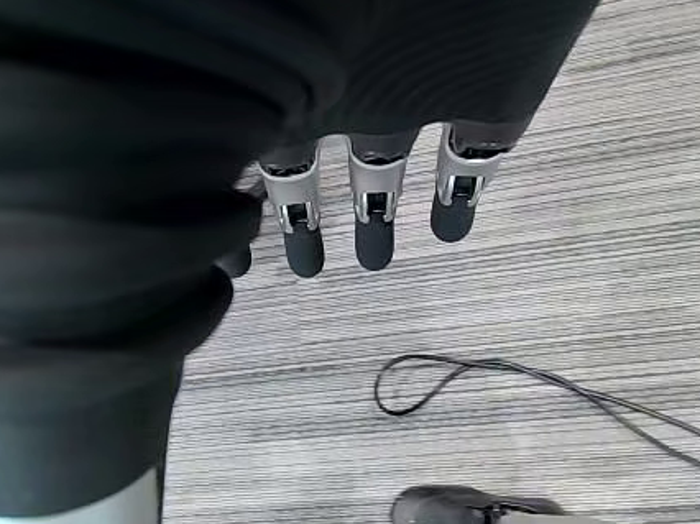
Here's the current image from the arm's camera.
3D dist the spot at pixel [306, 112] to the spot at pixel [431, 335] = 23 inches
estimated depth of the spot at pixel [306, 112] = 3 inches
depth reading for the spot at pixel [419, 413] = 24 inches
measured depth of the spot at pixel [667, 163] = 26 inches
